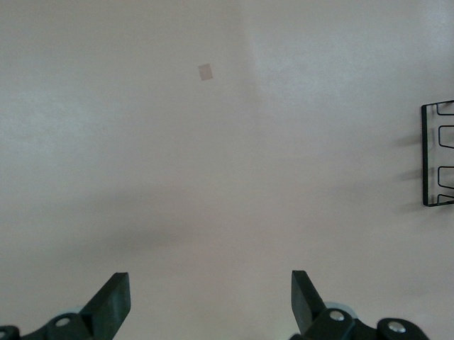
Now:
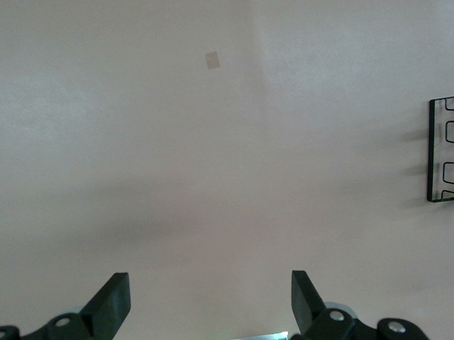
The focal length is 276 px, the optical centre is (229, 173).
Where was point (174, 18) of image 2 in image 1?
[167, 32]
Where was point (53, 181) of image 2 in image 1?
[51, 194]
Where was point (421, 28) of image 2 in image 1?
[409, 36]
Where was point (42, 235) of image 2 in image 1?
[40, 248]
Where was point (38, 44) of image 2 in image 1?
[35, 60]
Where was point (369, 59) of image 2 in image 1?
[359, 67]
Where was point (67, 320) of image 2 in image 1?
on the gripper
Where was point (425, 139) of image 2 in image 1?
[418, 144]
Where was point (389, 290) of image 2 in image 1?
[389, 295]
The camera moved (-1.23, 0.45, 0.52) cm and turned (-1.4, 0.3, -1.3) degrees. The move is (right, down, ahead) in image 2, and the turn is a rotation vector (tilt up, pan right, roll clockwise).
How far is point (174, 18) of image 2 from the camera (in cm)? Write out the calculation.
Same point in image 1: (167, 32)
Lens distortion: small
Corrected for the turn = (167, 32) rotated by (1.4, -0.3, 1.3) degrees = (168, 22)
Shift in x = 168 - 174 = -6 px, too small to triangulate
Depth ≈ 52.1 cm
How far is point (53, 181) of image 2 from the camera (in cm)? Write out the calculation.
Same point in image 1: (51, 194)
Lens distortion: small
Corrected for the turn = (51, 194) rotated by (1.4, -0.3, 1.3) degrees = (49, 183)
Shift in x = 49 - 53 = -4 px, too small to triangulate
Depth ≈ 56.8 cm
